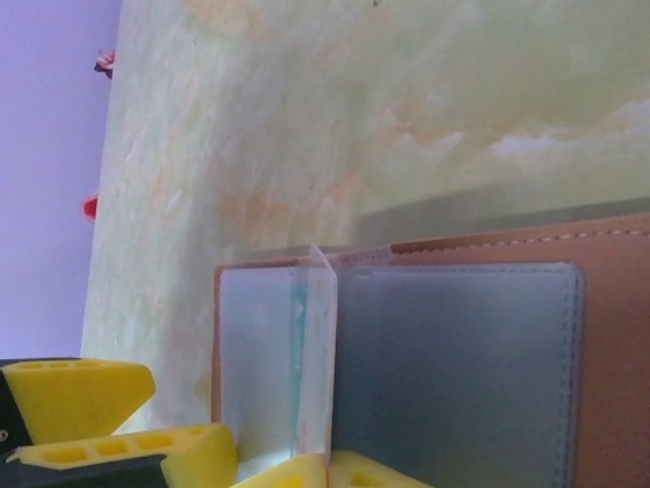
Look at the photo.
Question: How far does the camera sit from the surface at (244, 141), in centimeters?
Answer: 21.7cm or so.

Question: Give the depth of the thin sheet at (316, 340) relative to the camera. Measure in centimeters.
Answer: I'd estimate 13.0cm.

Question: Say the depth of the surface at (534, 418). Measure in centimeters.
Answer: I'd estimate 8.2cm.

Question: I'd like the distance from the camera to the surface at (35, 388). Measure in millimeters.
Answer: Maybe 221mm.

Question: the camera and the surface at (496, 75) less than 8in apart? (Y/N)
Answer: Y

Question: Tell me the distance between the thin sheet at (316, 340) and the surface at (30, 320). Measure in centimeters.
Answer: Roughly 56.2cm in a straight line.

